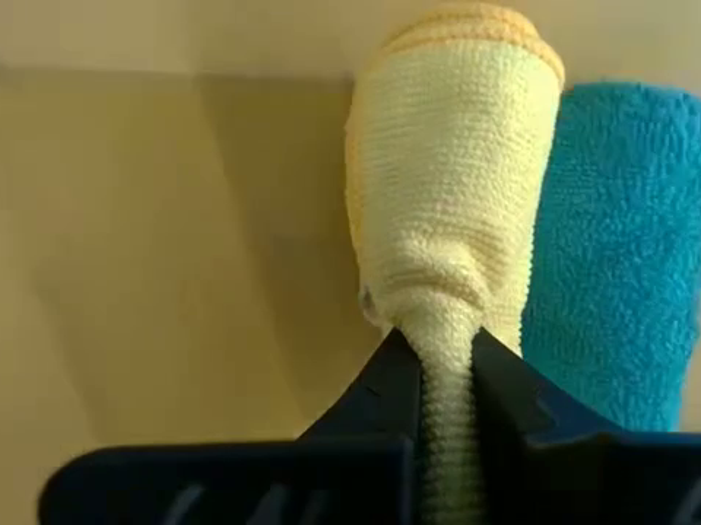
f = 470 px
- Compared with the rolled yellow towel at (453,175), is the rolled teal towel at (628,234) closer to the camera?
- no
